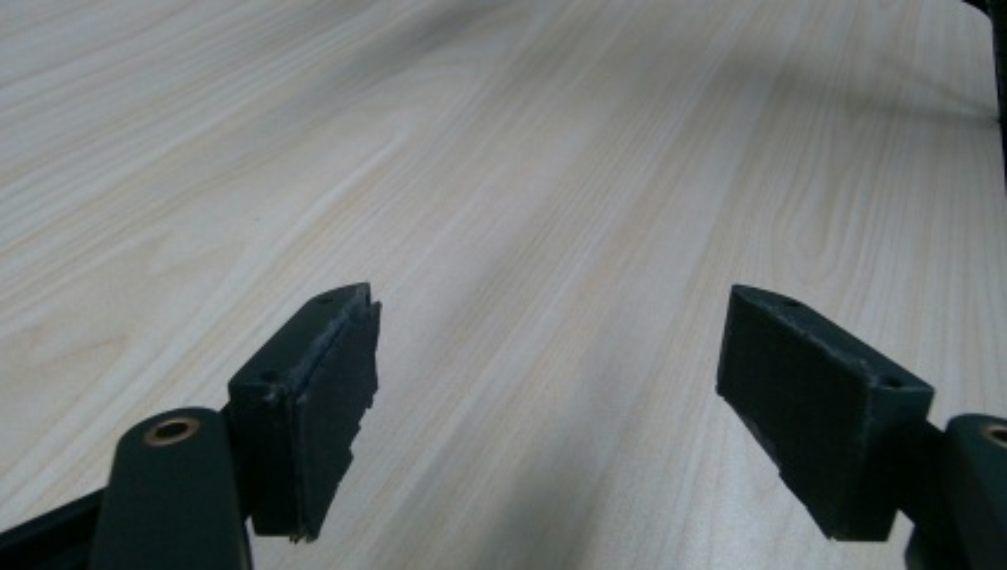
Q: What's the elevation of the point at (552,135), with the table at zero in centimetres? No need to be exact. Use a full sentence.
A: Measured up from the table, the point at (552,135) is at 0cm.
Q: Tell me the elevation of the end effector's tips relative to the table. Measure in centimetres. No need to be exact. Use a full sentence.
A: The tool tip's height over the table is 4cm.
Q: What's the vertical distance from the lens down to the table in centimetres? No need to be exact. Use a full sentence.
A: The lens's height over the table is 13cm.
